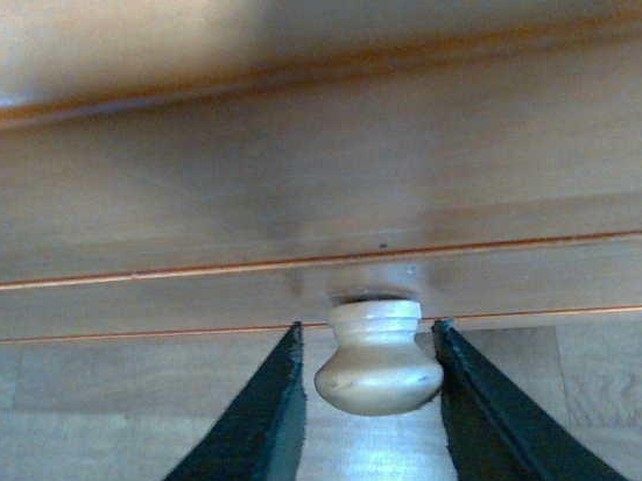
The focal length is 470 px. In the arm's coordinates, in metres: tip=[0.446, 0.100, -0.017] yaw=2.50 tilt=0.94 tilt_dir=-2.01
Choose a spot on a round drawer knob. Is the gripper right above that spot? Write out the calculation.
Round drawer knob: at (376, 360)
Going straight down, the gripper lands at: (360, 333)
Offset right in the image: about 0.005 m
Offset up in the image: about -0.007 m
Image right, in the arm's axes = (cos(yaw), sin(yaw)) = (cos(2.50), sin(2.50)) = (-0.801, 0.598)
Image up, in the arm's axes = (-sin(yaw), cos(yaw)) = (-0.598, -0.801)
Move = offset right * image right + offset up * image up = 0.005 * (-0.801, 0.598) + (-0.007) * (-0.598, -0.801) = (0.000, 0.009) m
New position = tip + move = (0.446, 0.100) + (0.000, 0.009) = (0.446, 0.109) m
Length of the move = sqrt(0.000^2 + 0.009^2) = 0.009 m
Lined up (within 0.02 m)? 0.009 < 0.02, so yes
